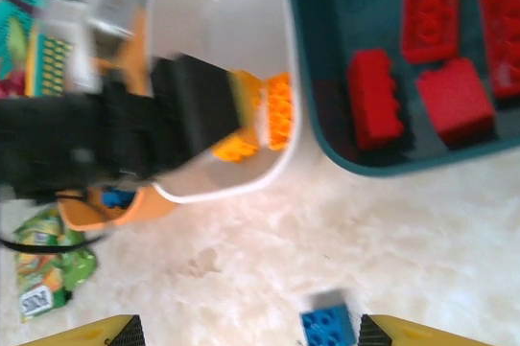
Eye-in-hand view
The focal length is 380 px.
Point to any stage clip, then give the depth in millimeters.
not found
Find a blue brick. Give the pixel, then the depth in millimeters.
[328, 329], 276 millimeters
